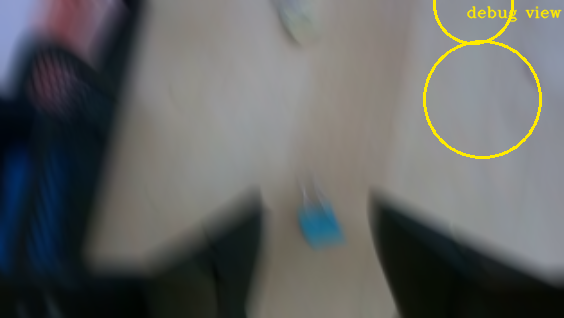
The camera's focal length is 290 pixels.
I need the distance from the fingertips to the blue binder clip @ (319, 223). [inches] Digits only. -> 0.9
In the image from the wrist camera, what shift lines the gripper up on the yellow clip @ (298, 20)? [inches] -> 0.1 left, 2.9 up
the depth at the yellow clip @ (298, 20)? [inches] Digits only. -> 5.8
